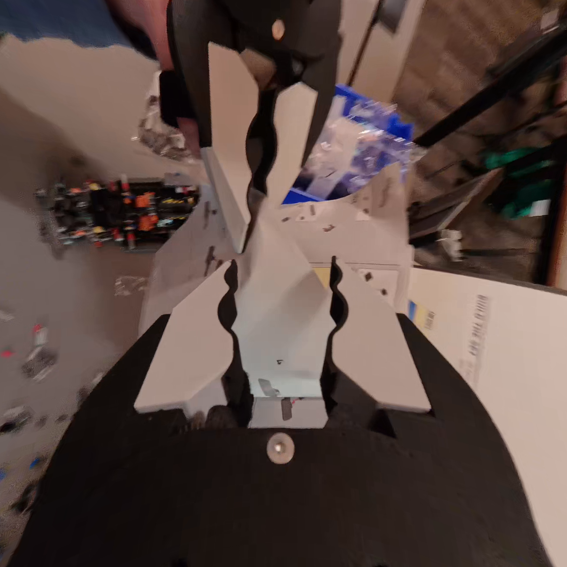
- Report the depth value at point (502, 125). Measure in cm. Roughly is fine.
- 219 cm.
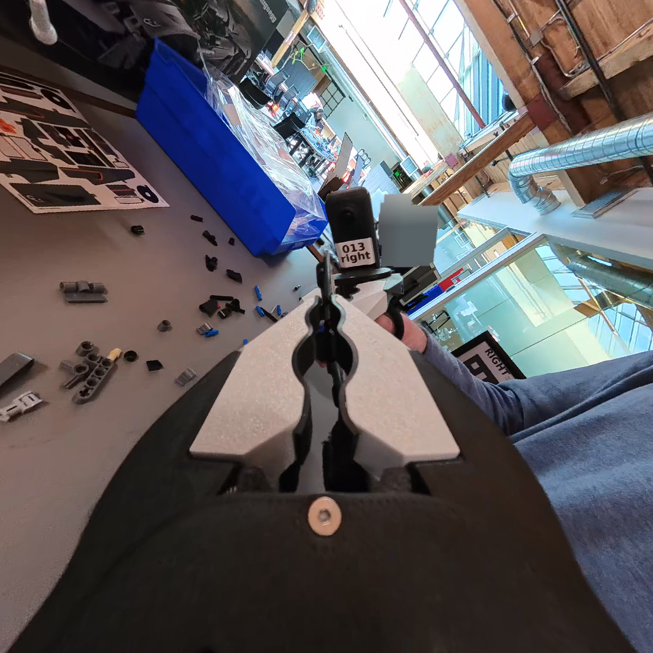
- Report the depth value at point (201, 184). Measure in cm. Roughly is fine.
- 41 cm.
